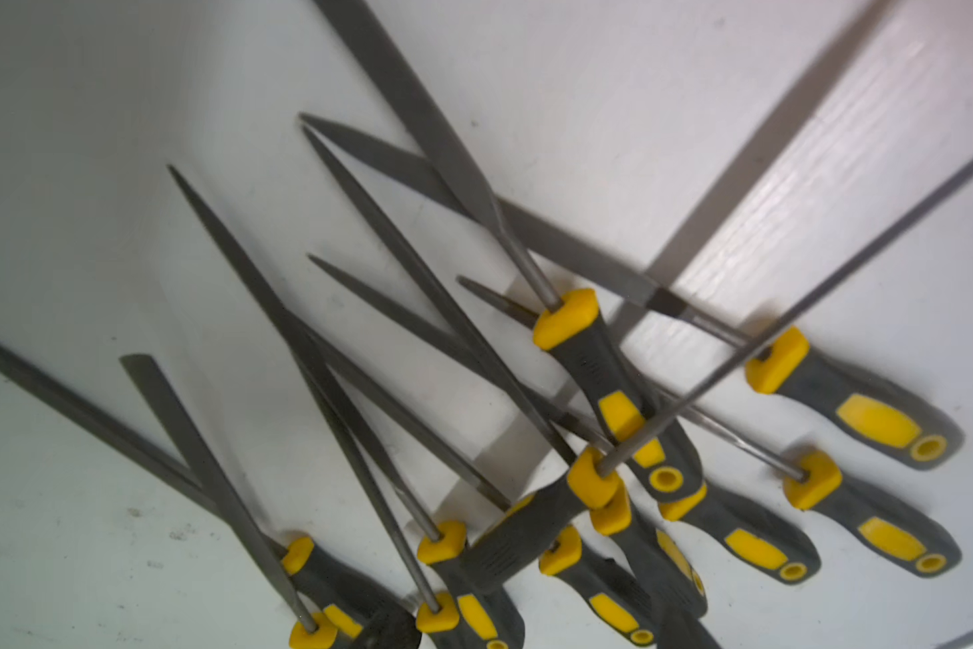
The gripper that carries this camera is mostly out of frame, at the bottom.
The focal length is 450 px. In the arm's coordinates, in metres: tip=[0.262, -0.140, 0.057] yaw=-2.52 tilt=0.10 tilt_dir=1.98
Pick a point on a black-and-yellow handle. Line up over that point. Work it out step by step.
Black-and-yellow handle: at (876, 412)
Going straight down, the gripper lands at: (540, 507)
Offset right in the image ~ 0.084 m
Offset up in the image ~ 0.026 m
Image right, in the arm's axes = (cos(yaw), sin(yaw)) = (cos(-2.52), sin(-2.52)) = (-0.813, -0.582)
Image up, in the arm's axes = (-sin(yaw), cos(yaw)) = (0.582, -0.813)
Move = offset right * image right + offset up * image up = 0.084 * (-0.813, -0.582) + 0.026 * (0.582, -0.813) = (-0.053, -0.070) m
Goal = tip + move = (0.262, -0.140) + (-0.053, -0.070) = (0.209, -0.210) m
Length of the move = sqrt((-0.053)**2 + (-0.070)**2) = 0.088 m
Lined up before moving (within 0.02 m)? 0.088 >= 0.02, so no
